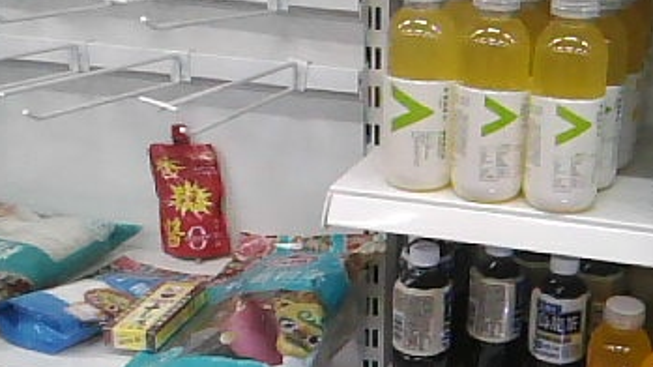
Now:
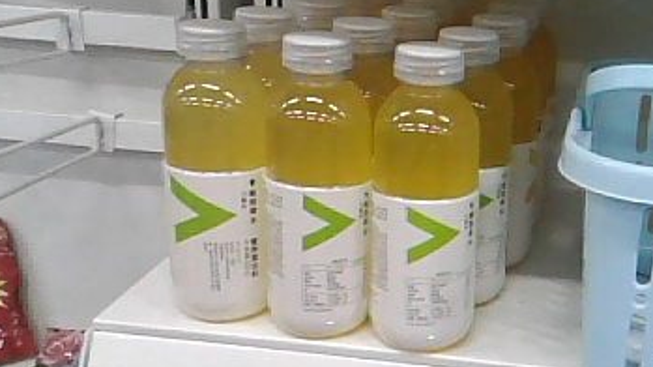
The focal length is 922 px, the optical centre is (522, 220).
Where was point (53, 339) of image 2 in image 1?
[244, 241]
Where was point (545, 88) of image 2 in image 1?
[647, 37]
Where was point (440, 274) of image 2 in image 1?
[578, 154]
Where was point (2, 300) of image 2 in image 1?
[208, 209]
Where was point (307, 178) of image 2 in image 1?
[487, 85]
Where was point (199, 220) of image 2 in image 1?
[409, 115]
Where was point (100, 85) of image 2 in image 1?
[295, 38]
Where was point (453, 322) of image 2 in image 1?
[584, 192]
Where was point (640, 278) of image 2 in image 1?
out of view
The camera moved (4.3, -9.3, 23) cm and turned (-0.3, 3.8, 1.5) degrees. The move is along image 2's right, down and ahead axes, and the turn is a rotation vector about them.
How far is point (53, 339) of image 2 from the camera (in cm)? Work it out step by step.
In image 1: (244, 241)
Lens distortion: small
Corrected for the turn = (244, 241) rotated by (0.3, -3.8, -1.5) degrees = (176, 245)
Shift in x = 176 - 53 = 123 px
Pixels from centre = 176 - 522 = -346 px
Depth = (focal length × move right - pixels from centre × move ahead) / shift = (922 × 4.3 - (-346) × 23) / 123 = (3964.6 - (-7958)) / 123 = 11922.6 / 123 = 96.9 cm
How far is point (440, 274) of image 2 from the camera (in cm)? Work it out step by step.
In image 1: (578, 154)
Lens distortion: small
Corrected for the turn = (578, 154) rotated by (0.3, -3.8, -1.5) degrees = (515, 149)
Shift in y = 149 - 274 = -125 px
Pixels from centre = 149 - 220 = -71 px
Depth = (focal length × move down - pixels from centre × move ahead) / shift = (922 × (-9.3) - (-71) × 23) / (-125) = (-8574.6 - (-1633)) / (-125) = -6941.6 / (-125) = 55.5 cm
